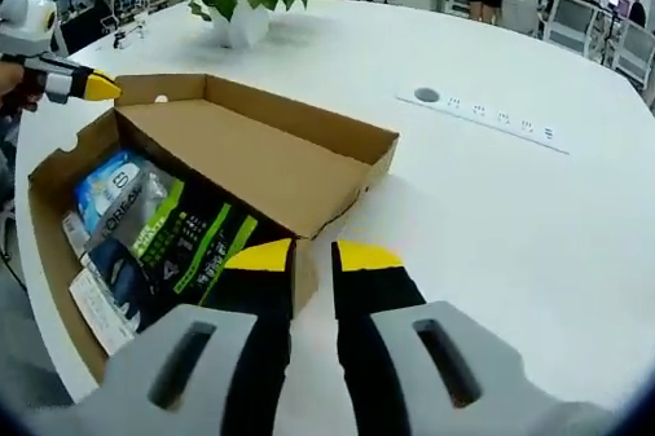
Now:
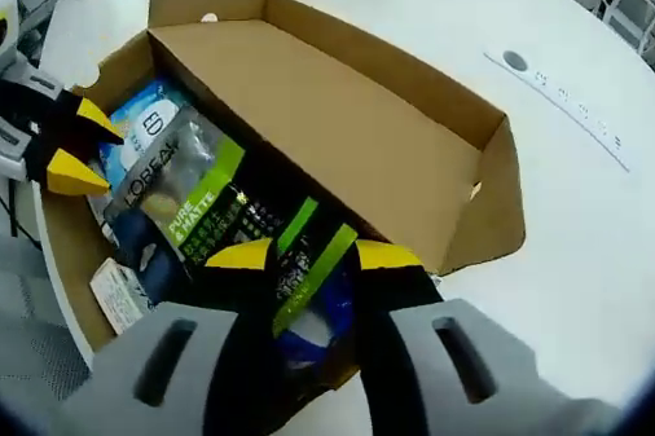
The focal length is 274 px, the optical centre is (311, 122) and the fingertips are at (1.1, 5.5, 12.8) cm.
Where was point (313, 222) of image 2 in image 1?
[228, 218]
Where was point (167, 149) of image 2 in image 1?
[133, 194]
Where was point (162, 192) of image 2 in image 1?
[129, 223]
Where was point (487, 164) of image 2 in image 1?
[376, 172]
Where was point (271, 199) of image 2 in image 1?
[202, 212]
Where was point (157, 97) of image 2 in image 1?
[123, 162]
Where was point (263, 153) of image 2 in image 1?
[198, 181]
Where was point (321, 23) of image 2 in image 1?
[251, 97]
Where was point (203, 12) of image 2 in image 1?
[156, 94]
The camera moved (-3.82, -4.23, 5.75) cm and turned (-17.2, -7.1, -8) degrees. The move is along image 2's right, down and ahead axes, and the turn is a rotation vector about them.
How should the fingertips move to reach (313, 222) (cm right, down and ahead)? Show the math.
In image 1: (228, 218)
Lens distortion: small
Corrected for the turn = (228, 218) rotated by (17.2, 7.1, 8) degrees = (261, 122)
Disparity in y = 122 - 222 = -100 px
Pixels from centre = 122 - 122 = 0 px
Depth = (focal length × move down - pixels from centre × move ahead) / disparity = (274 × (-4.23) - 0 × 5.75) / (-100) = (-1159.02 - 0) / (-100) = -1159.02 / (-100) = 11.6 cm
Right of the camera ≈ 0.1 cm
Down from the camera ≈ 4.5 cm
Offset = (right, down, depth) - fingertips = (0.1, 4.5, 11.6) - (1.1, 5.5, 12.8) = (-1.0, -1.0, -1.2) cm
Between the fingers? maybe
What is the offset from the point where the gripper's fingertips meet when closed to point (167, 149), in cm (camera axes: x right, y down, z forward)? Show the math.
In image 1: (133, 194)
Lens distortion: too large to triangulate
Depth ≈ 17.9 cm
Right of the camera ≈ -10.5 cm
Down from the camera ≈ 2.0 cm
Offset = (right, down, depth) - fingertips = (-10.5, 2.0, 17.9) - (1.1, 5.5, 12.8) = (-11.6, -3.5, 5.1) cm
Between the fingers? no
